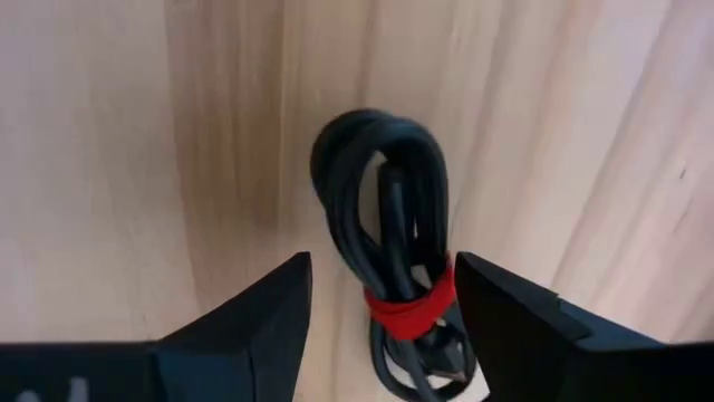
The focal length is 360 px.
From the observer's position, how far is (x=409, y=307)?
0.372 ft

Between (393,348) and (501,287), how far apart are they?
67 millimetres

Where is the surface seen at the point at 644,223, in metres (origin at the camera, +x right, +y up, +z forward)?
(0.126, -0.009, 0.156)

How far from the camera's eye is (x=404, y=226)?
109mm

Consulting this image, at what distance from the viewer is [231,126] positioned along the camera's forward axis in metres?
0.10

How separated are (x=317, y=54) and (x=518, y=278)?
3.05 inches

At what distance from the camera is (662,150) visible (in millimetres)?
140

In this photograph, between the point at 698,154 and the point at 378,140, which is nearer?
the point at 378,140

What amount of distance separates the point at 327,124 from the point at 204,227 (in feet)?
0.16

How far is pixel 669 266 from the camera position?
173 mm

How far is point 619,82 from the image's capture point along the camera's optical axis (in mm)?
123

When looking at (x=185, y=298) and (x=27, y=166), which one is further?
(x=185, y=298)

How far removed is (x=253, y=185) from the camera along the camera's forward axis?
0.359ft

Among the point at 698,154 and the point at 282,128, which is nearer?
the point at 282,128

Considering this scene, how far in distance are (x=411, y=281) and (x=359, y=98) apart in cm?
5.8

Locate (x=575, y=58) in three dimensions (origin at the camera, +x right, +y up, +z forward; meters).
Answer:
(0.071, 0.047, 0.115)

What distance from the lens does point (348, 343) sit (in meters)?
0.15

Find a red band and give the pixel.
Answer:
(407, 310)
